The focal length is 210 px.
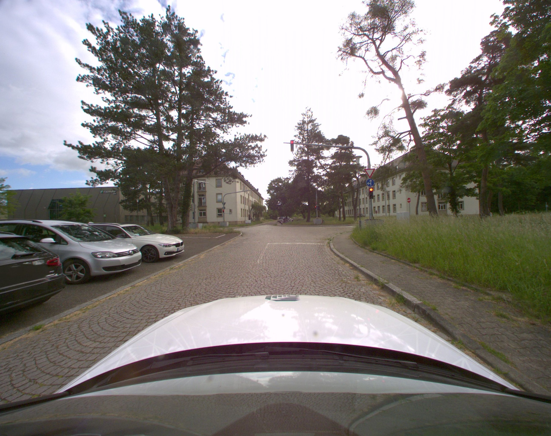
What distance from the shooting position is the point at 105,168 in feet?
55.6

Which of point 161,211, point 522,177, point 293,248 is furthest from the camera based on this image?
point 161,211

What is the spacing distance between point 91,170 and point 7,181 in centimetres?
2907

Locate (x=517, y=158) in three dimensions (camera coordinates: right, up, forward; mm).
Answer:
(36787, 8851, 31801)

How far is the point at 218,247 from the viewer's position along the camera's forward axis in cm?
1233

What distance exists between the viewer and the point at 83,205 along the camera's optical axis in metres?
38.1

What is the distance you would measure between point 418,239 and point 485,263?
2.37 meters

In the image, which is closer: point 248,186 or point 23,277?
point 23,277

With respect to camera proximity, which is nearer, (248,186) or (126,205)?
(126,205)

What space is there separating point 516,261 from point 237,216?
156 ft

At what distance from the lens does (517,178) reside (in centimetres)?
1573

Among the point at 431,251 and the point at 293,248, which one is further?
the point at 293,248

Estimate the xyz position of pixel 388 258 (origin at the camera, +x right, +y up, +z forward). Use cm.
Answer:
(358, -135, 674)

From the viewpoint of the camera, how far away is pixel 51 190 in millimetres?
49650

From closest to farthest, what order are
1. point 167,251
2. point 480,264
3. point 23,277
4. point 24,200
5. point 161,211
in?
point 23,277 < point 480,264 < point 167,251 < point 161,211 < point 24,200

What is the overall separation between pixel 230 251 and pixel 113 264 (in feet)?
16.5

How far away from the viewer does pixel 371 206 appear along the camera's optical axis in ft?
223

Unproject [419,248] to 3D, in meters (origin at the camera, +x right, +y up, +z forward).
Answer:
(3.82, -0.85, 5.63)

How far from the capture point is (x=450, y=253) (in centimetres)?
509

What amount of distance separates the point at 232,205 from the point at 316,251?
41.6 m

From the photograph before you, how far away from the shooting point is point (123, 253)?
587 centimetres

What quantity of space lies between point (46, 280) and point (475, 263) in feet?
26.1

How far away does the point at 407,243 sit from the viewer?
6483 millimetres
